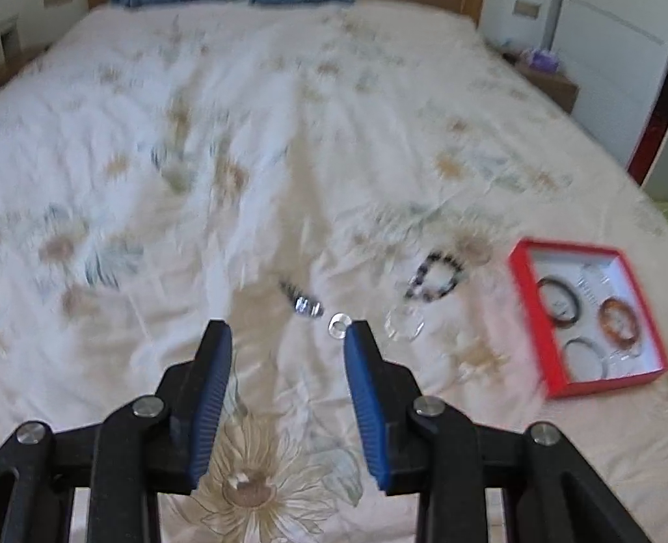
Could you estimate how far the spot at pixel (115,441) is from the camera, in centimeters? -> 6.6 centimeters
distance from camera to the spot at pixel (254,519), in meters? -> 0.274 meters
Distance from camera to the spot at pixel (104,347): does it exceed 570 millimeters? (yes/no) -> no
